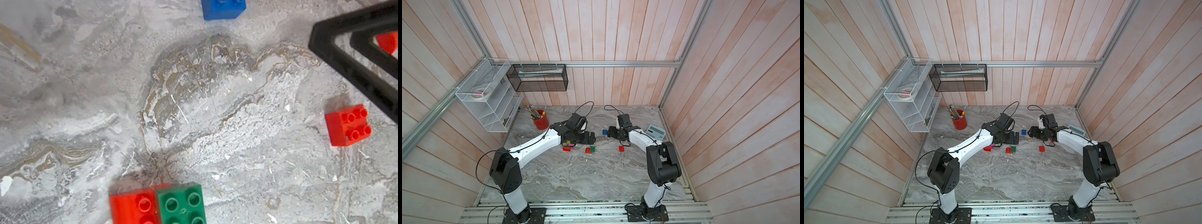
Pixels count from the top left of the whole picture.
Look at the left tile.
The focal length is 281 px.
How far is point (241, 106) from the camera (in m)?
0.25
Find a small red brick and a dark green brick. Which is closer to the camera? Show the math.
Small red brick: pixel (348, 124), depth ≈ 26.7 cm
Dark green brick: pixel (182, 211), depth ≈ 19.6 cm
Comparison: 19.6 < 26.7
Answer: dark green brick
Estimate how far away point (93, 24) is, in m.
0.21
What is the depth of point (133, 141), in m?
0.22
